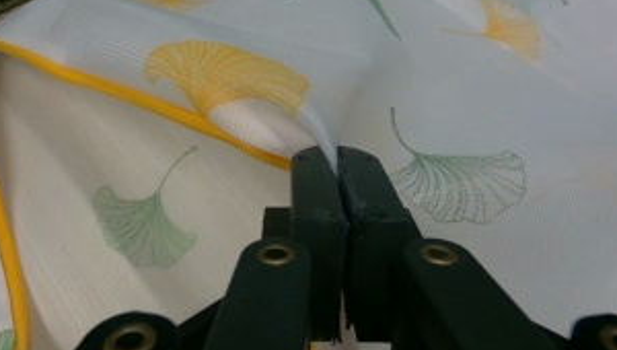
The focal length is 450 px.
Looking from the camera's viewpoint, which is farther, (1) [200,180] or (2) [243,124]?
(1) [200,180]

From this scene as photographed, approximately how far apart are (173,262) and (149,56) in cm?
8.9

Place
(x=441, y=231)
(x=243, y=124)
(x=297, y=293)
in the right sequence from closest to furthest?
1. (x=297, y=293)
2. (x=243, y=124)
3. (x=441, y=231)

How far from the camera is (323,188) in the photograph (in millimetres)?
92

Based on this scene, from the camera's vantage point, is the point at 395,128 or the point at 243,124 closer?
the point at 243,124

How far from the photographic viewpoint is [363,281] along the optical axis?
0.266 ft

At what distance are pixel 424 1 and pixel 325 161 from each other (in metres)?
0.193

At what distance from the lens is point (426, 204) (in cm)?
20.1

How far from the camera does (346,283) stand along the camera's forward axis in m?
0.084

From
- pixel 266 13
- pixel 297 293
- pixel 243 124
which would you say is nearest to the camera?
pixel 297 293

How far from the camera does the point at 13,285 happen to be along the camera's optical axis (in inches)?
7.33

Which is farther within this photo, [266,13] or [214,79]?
[266,13]

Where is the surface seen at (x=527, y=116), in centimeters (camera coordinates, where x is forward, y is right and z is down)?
(23.0, 11.1, -3.0)

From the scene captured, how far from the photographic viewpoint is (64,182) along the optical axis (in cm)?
21.0

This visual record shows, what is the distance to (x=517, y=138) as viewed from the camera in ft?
0.728

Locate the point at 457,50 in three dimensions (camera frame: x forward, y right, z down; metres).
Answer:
(0.247, 0.082, -0.069)

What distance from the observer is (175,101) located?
173 mm

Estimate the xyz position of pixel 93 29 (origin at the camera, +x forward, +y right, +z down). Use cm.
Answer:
(17.7, -8.9, -6.0)

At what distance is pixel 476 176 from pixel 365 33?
9.6 cm

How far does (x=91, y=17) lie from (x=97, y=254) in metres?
0.103

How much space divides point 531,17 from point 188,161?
0.214 m

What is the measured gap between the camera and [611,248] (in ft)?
0.652
